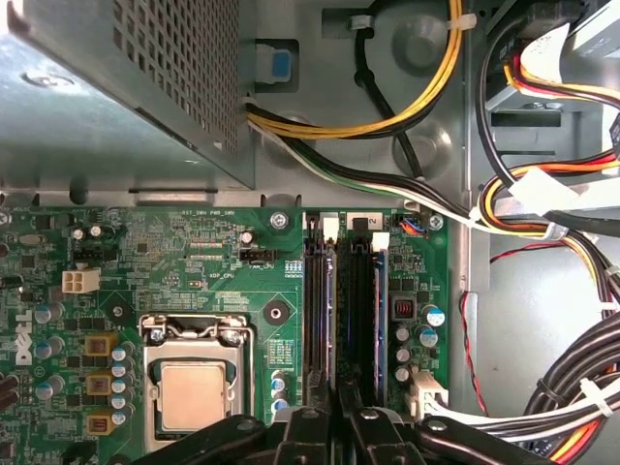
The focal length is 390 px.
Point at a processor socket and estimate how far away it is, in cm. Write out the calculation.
Pixel: (193, 387)
Endpoints: (160, 396), (226, 396)
Size in pixels = 226 - 160 = 66 px
Physical size ~ 3.1 cm
Distance = focal length * physical size / size in pixels = 390 * 3.1 / 66 = 18.3 cm
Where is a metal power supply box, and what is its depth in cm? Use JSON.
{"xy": [116, 87], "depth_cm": 5.9}
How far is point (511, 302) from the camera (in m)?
0.192
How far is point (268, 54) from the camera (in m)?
0.189
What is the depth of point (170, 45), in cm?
8.1
